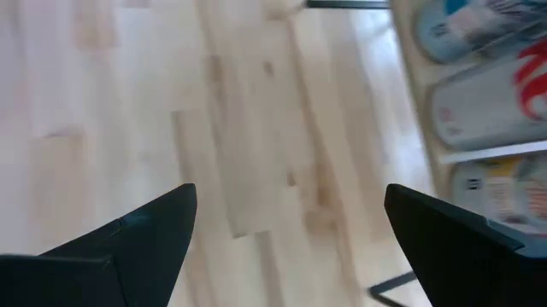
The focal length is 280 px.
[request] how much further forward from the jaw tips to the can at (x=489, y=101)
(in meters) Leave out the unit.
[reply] 0.087
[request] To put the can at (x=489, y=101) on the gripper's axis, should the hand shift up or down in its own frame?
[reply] up
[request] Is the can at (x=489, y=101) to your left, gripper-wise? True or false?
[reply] false
